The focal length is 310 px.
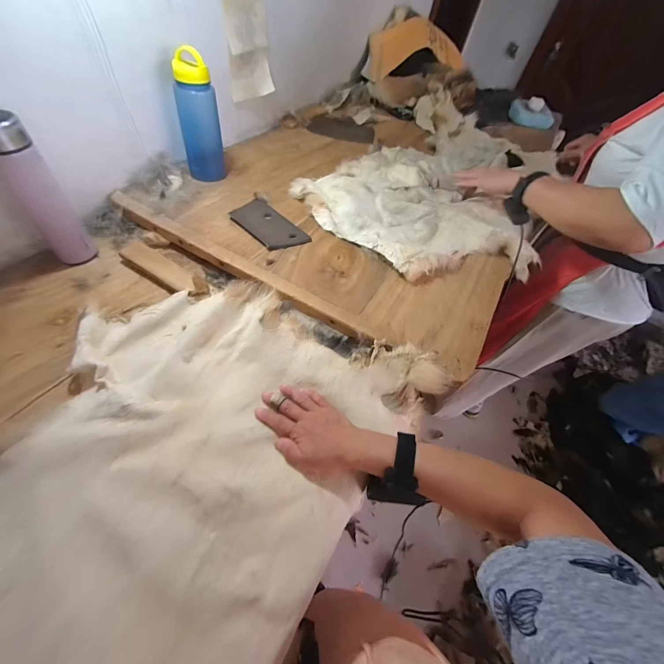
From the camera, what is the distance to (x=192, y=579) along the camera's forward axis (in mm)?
316

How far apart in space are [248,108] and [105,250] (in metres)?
0.513

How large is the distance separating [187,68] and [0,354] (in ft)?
1.866

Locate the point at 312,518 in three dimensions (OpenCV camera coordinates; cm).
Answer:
(-2.2, 21.8, 36.7)

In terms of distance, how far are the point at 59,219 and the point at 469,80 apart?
4.103 ft

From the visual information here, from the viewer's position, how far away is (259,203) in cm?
66.1

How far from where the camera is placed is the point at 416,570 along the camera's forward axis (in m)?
1.047

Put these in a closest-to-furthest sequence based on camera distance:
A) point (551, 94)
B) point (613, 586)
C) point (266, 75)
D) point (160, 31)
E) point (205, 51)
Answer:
point (613, 586) < point (160, 31) < point (205, 51) < point (266, 75) < point (551, 94)

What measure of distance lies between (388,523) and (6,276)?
4.066 feet

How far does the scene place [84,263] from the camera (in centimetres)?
57.2

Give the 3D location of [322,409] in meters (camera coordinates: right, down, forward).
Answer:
(-0.013, 0.105, 0.425)

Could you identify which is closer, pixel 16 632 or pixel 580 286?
pixel 16 632

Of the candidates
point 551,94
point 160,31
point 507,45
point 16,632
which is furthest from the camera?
point 551,94

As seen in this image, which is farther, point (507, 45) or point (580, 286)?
point (507, 45)

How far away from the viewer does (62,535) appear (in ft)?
1.058

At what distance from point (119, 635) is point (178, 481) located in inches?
5.14

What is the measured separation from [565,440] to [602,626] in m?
1.383

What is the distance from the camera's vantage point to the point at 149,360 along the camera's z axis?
0.483 meters

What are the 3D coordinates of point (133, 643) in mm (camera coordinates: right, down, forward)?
(-178, 279, 282)

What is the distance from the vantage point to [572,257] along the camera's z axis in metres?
0.704

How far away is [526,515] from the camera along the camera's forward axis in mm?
293

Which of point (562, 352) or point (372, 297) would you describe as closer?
point (372, 297)

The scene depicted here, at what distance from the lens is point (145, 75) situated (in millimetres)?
576
